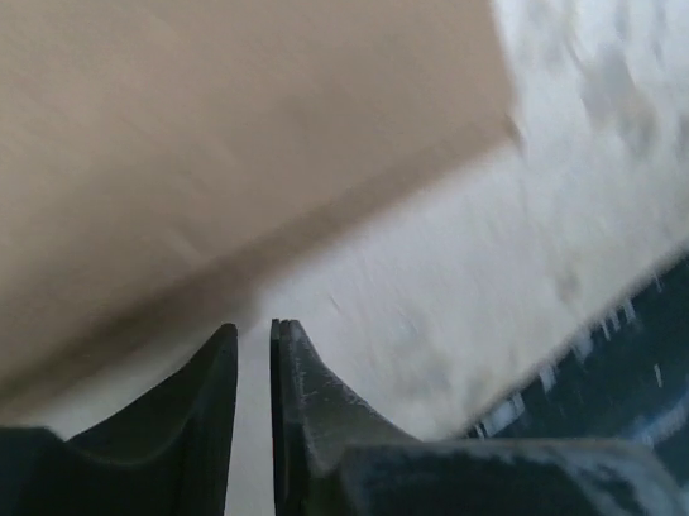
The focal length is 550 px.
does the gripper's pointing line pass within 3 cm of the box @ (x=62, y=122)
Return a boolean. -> false
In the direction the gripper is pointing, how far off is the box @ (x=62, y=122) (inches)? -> The forward distance from the fingertips along the gripper's pointing direction to the box @ (x=62, y=122) is 1.1 in.
